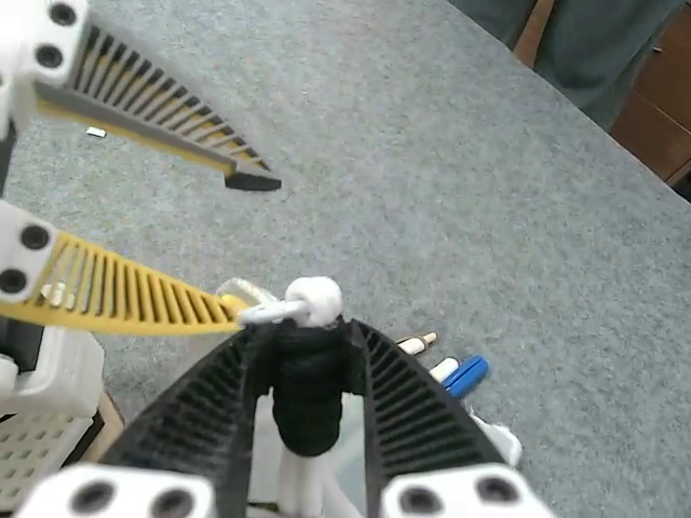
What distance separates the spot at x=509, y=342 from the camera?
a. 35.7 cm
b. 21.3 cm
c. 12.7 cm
a.
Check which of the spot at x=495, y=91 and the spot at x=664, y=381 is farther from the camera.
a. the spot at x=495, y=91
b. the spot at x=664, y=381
a.
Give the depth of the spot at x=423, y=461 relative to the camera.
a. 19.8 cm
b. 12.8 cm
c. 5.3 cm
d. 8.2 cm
d.
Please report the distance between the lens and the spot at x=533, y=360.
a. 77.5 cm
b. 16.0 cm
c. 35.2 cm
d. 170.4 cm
c.
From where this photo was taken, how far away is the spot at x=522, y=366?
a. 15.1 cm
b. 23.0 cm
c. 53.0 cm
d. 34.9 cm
d.
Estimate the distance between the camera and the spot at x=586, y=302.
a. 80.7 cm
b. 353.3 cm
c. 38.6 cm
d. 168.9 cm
c.
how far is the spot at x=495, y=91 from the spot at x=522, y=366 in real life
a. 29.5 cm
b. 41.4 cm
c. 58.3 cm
a.
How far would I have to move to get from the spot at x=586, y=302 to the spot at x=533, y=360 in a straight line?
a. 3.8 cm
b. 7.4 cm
b.
